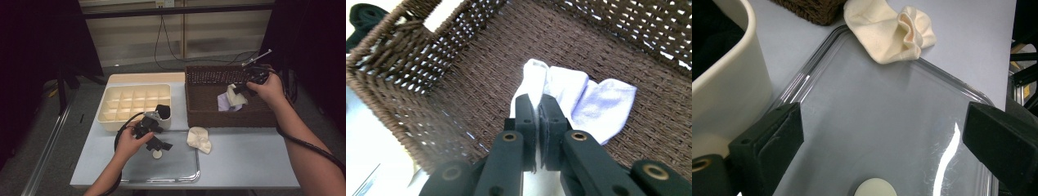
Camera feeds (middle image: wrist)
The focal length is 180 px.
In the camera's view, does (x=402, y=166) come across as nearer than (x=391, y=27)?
No

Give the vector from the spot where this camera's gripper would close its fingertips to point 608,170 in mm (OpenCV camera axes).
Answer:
(19, 16, -58)

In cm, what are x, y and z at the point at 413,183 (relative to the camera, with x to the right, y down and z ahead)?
(-14.7, 11.9, 24.5)

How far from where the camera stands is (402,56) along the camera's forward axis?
20.5 cm

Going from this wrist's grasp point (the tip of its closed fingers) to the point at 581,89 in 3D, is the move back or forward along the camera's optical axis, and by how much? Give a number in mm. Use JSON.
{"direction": "forward", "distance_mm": 87}

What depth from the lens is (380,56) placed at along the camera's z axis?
187mm

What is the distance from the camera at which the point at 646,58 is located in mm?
238

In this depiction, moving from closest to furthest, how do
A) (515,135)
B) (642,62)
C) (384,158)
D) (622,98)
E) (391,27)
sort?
(515,135) → (391,27) → (622,98) → (642,62) → (384,158)

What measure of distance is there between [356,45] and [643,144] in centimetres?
40.5

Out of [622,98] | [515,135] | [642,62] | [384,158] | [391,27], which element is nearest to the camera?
[515,135]

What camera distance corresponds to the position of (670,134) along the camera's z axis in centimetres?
20.9

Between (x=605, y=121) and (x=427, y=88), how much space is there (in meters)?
0.251

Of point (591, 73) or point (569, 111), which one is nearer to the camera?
point (569, 111)

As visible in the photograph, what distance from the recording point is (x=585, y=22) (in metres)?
0.269

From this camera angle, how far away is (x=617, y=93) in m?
0.205

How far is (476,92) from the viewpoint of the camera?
0.267 meters

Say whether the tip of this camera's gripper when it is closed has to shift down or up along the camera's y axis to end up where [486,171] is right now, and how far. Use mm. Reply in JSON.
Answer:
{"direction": "down", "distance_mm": 16}

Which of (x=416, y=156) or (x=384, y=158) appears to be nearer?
(x=416, y=156)

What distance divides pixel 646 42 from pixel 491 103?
22.9 centimetres

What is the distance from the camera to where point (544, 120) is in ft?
0.287

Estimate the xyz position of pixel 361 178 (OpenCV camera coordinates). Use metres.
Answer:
(-0.230, 0.119, 0.259)

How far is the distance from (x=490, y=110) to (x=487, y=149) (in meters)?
0.053

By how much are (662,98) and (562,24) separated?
168mm

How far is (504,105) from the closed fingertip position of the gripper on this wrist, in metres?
0.143

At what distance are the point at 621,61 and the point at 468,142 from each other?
23.7 cm

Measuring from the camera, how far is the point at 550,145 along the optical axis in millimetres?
81

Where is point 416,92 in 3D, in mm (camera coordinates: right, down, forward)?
(-144, -7, 250)
